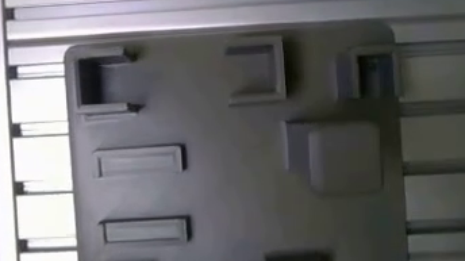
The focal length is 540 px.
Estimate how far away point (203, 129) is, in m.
0.35
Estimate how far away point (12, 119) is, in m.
0.36
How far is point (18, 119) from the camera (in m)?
0.36
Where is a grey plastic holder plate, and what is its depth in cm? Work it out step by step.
Position in the image: (230, 152)
Edge pixels: (76, 198), (401, 179)
Span in the image = sqrt((401 - 76)^2 + (198 - 179)^2) = 326 px
Actual span ≈ 21.4 cm
Distance = focal length * actual span / span in the image = 540 * 21.4 / 326 = 35.4 cm
